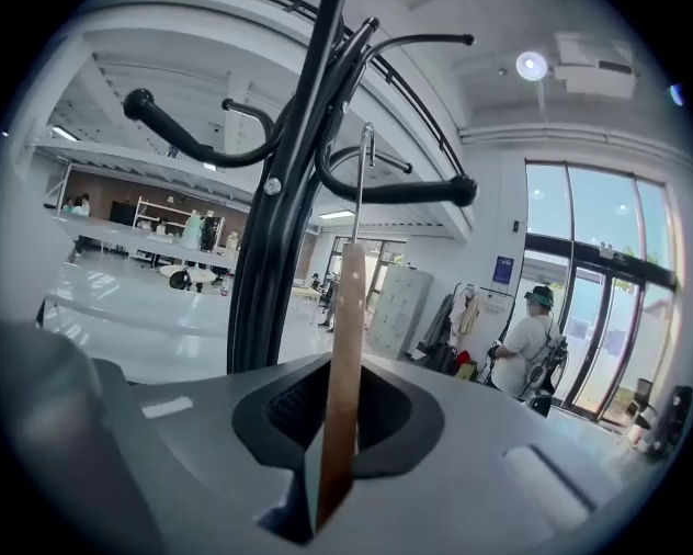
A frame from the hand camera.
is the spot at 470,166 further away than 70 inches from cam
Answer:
yep
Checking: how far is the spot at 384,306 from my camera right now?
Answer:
3.336 meters
